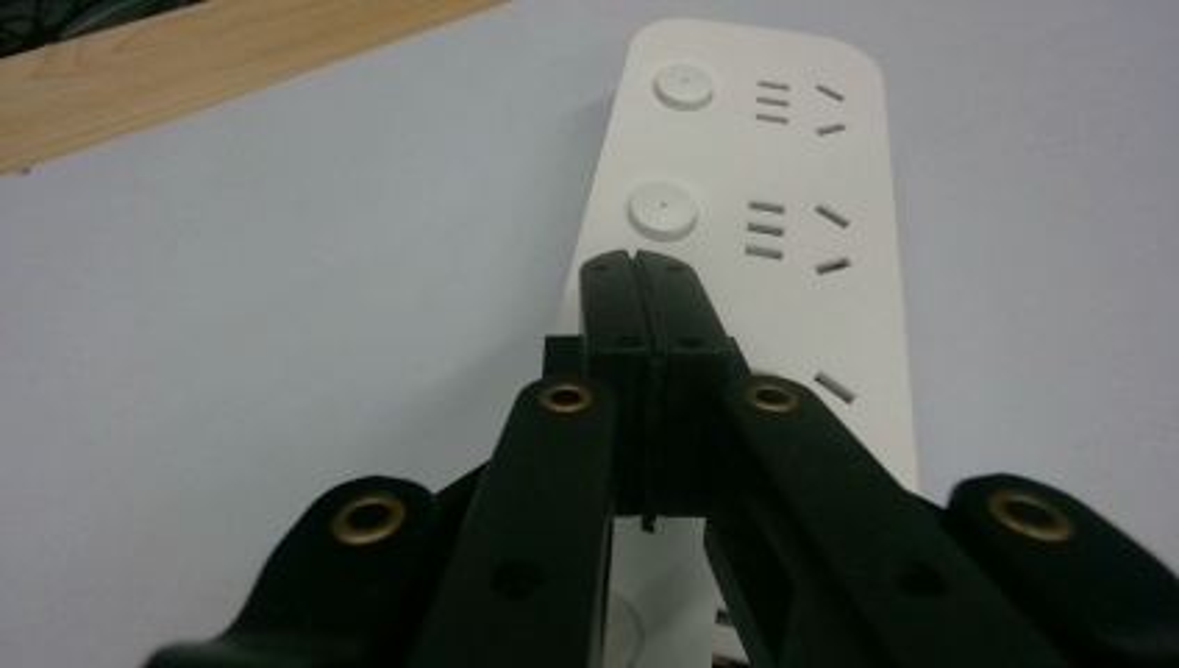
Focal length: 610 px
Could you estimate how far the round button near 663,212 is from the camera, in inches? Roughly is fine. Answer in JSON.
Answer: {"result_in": 5}
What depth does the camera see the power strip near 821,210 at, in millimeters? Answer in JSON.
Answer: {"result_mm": 132}
